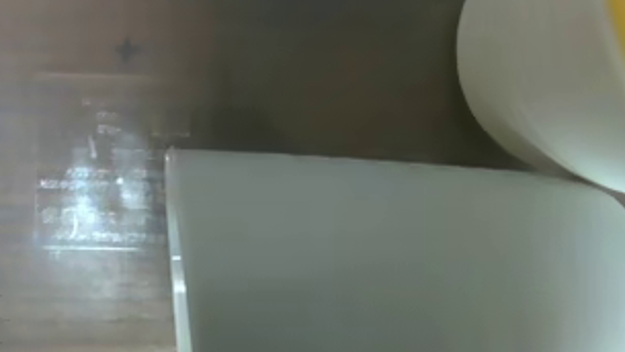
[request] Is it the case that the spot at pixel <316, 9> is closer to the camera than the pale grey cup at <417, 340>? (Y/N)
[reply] N
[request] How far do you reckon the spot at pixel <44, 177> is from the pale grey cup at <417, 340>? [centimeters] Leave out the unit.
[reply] 10
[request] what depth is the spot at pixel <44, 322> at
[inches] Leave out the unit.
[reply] 6
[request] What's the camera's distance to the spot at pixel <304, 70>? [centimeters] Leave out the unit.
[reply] 17
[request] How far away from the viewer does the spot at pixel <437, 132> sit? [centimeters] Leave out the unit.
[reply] 17
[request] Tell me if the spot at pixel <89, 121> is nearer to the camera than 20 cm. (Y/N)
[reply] Y
